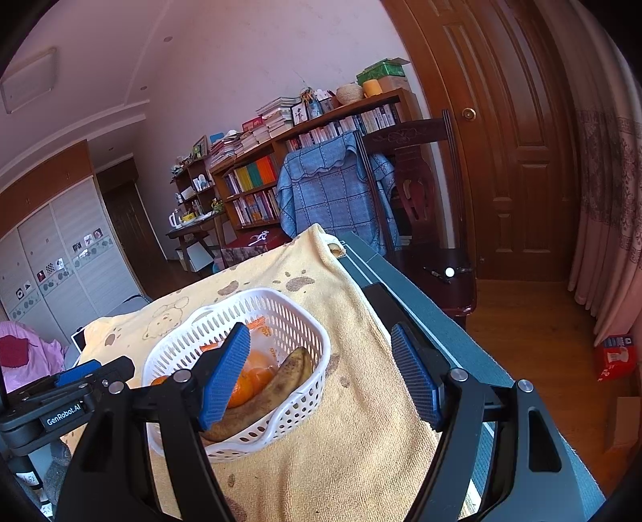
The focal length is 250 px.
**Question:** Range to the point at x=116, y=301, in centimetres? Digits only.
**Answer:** 264.1

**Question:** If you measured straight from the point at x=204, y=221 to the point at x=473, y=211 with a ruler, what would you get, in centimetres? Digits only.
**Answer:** 193.2

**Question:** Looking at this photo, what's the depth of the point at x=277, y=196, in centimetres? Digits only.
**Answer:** 129.9

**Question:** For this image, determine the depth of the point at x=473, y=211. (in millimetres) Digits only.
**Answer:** 1114

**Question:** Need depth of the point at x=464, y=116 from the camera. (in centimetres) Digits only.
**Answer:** 89.3

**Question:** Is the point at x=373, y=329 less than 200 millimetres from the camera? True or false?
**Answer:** false

